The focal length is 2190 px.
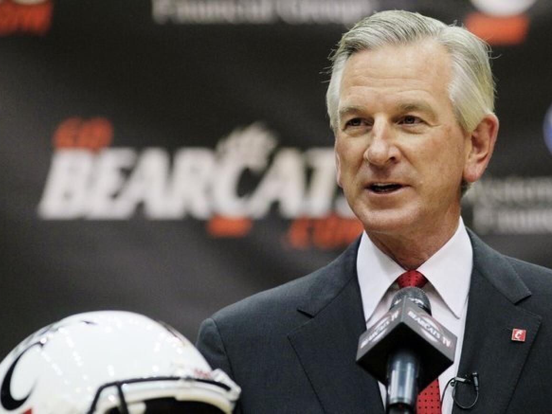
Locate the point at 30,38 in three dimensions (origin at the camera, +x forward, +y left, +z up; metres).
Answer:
(8.38, 0.94, 0.64)

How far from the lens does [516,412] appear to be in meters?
4.82

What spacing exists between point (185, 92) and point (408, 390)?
15.8 ft

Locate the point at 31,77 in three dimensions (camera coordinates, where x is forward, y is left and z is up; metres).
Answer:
(8.36, 0.93, 0.49)

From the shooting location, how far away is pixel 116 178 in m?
8.20

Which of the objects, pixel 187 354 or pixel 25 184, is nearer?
pixel 187 354

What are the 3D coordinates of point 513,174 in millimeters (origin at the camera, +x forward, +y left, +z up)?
(8156, -883, 121)

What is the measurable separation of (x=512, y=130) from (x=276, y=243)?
981mm

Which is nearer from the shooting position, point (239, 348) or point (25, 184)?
point (239, 348)

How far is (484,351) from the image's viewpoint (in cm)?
497

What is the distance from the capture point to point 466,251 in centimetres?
546

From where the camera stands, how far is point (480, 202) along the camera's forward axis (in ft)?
26.7

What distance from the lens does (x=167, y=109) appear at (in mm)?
8367

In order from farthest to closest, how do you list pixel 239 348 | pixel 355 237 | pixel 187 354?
pixel 355 237 → pixel 239 348 → pixel 187 354

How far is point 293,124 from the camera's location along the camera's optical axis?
8.28 m

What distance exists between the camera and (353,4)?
27.0 feet

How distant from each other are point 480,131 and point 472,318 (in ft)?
2.27

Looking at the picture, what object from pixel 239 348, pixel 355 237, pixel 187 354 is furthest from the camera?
pixel 355 237

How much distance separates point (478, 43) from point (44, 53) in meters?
3.09

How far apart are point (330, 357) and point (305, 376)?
3.3 inches

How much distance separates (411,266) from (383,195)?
34cm

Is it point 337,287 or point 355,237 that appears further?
point 355,237

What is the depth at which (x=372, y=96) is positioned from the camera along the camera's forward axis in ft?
17.3
